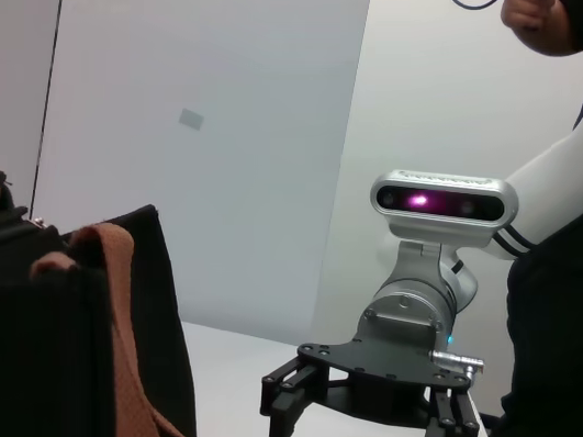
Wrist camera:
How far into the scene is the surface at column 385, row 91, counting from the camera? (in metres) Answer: 2.077
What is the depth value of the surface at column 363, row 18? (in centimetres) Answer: 84.6
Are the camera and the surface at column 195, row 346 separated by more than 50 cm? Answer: Yes.
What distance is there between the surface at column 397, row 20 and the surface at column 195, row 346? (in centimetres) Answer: 153.7
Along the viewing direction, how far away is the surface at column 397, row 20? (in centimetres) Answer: 204.9
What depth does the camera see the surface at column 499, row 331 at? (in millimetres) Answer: 2229
